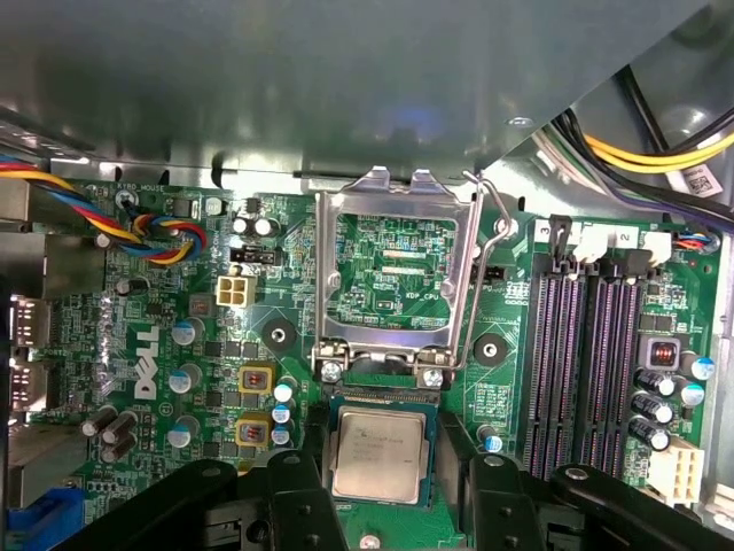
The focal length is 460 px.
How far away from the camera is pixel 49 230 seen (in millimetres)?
140

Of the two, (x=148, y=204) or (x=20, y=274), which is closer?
(x=20, y=274)

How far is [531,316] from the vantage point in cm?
15.9

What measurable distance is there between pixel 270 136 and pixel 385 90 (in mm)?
47

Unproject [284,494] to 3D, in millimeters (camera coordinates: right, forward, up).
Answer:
(-16, 92, -43)

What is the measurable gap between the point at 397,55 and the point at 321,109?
1.21 inches

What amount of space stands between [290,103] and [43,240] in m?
0.09

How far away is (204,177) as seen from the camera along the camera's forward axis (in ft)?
0.55

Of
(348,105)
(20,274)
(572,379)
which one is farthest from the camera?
(572,379)

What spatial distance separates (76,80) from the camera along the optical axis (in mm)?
86

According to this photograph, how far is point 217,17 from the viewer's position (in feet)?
0.19

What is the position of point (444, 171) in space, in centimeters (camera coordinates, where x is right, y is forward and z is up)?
(2.6, 14.9, 3.7)

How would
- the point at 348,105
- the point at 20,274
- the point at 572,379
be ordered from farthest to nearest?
the point at 572,379
the point at 20,274
the point at 348,105

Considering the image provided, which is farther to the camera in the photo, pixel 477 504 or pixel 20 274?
pixel 20 274

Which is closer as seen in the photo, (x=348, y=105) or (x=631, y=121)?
(x=348, y=105)

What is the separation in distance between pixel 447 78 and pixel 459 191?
95mm

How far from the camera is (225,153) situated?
14.1 cm

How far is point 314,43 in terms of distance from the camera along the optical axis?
64 millimetres

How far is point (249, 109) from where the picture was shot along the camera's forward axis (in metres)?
0.10

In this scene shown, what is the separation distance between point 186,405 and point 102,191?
81mm

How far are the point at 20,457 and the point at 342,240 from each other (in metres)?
0.12

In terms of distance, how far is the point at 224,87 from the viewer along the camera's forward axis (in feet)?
0.28

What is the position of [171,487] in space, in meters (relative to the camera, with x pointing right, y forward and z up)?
(-0.041, 0.095, -0.043)
